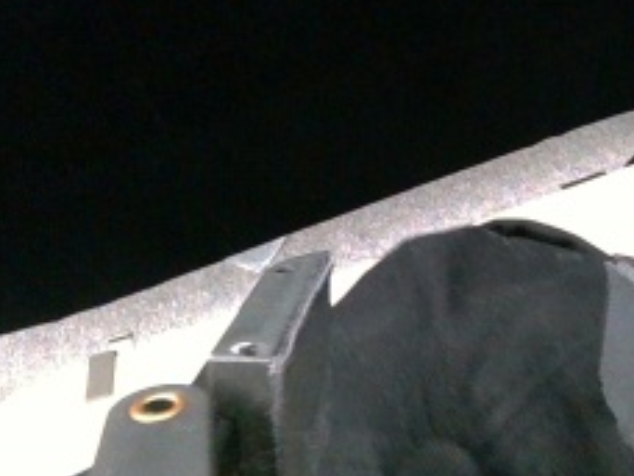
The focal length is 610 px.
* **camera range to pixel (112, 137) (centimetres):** 106.5
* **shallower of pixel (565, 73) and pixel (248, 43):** pixel (248, 43)
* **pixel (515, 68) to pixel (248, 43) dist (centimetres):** 50.7
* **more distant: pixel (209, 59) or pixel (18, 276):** pixel (18, 276)
